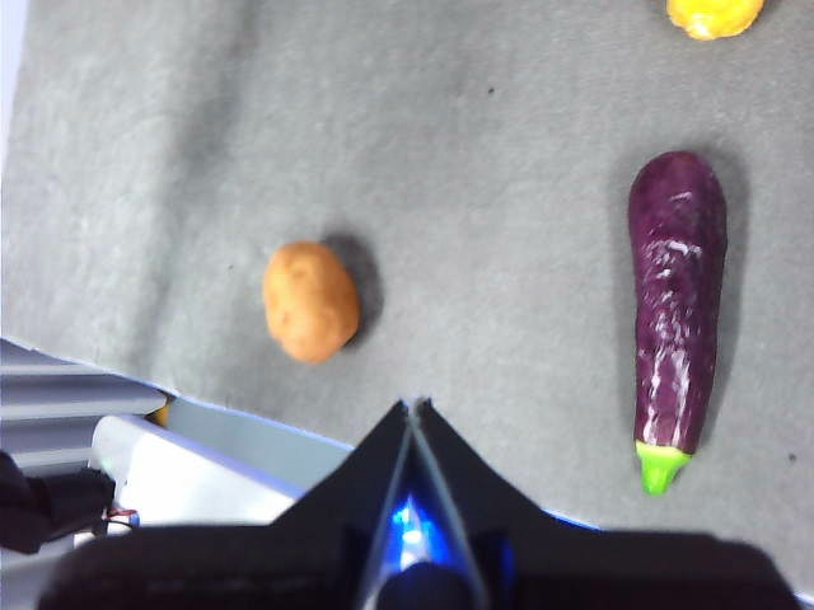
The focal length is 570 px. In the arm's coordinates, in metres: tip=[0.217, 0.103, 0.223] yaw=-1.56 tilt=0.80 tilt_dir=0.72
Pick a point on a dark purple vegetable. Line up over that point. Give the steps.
Dark purple vegetable: pixel (677, 197)
Going straight down, the gripper lands at: (634, 419)
Gap right in the picture ≈ 0.037 m
Gap up in the picture ≈ 0.102 m
Picture right, in the arm's axes = (cos(yaw), sin(yaw)) = (cos(-1.56), sin(-1.56)) = (0.011, -1.000)
Picture up, in the arm's axes = (-sin(yaw), cos(yaw)) = (1.000, 0.011)
Move = gap right · picture right + gap up · picture up = 0.037 · (0.011, -1.000) + 0.102 · (1.000, 0.011) = (0.102, -0.036) m
Target = tip + move = (0.217, 0.103) + (0.102, -0.036) = (0.319, 0.067) m
Distance to move = √(0.102² + (-0.036)²) = 0.108 m
Lined up to begin with (within 0.02 m)? 0.108 ≥ 0.02, so no
